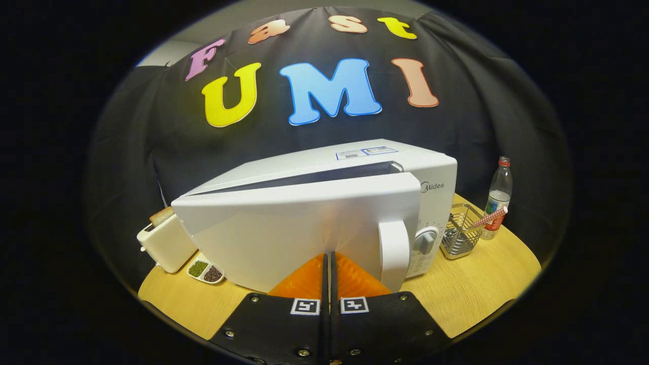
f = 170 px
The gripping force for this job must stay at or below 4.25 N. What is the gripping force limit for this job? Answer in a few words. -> 4.25 N
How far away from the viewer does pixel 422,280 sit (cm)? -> 21.9
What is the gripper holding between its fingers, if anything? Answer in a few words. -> Nothing
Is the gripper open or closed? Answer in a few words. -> It looks closed
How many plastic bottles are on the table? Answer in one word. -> One
